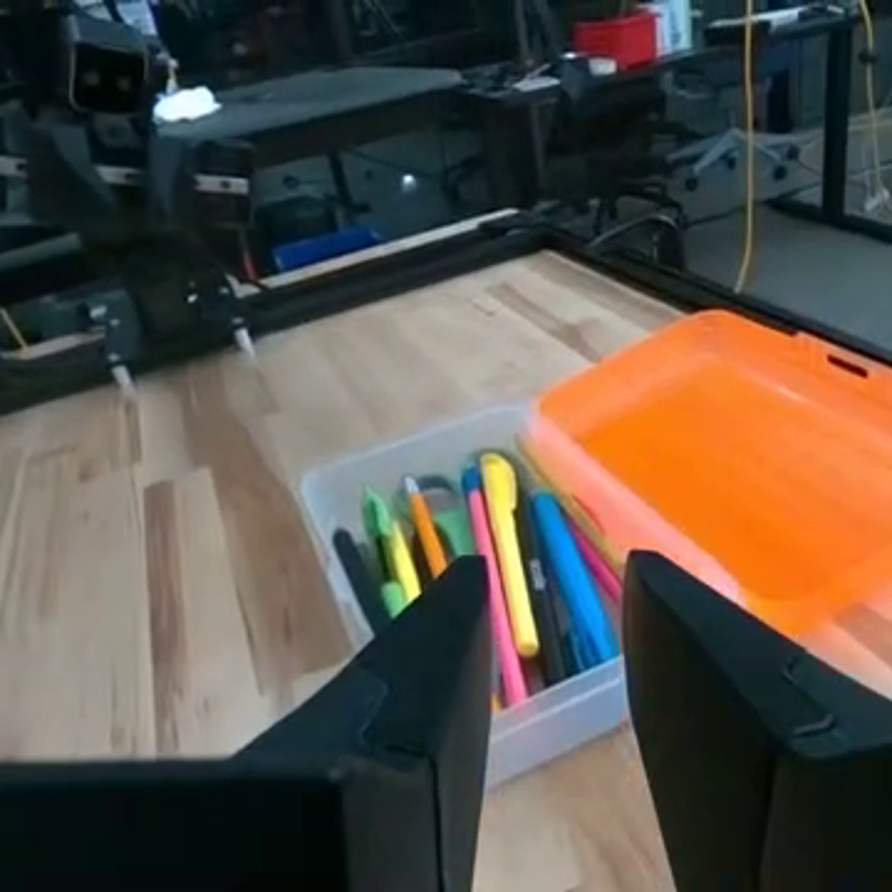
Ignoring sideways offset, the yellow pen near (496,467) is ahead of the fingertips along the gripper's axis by 291 mm.
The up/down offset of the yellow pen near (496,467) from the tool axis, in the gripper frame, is 100 mm down.
